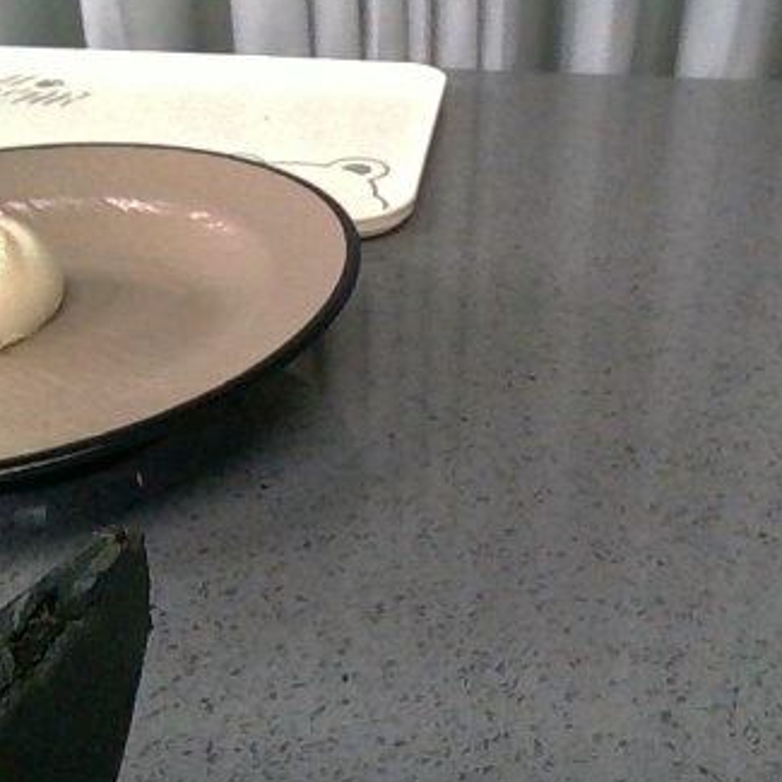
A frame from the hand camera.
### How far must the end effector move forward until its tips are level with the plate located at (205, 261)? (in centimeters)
It's 24.7 centimeters.

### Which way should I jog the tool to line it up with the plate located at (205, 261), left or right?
Looks like left.

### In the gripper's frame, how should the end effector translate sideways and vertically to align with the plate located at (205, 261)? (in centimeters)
Move 9.5 centimeters to the left and 8.2 centimeters down.

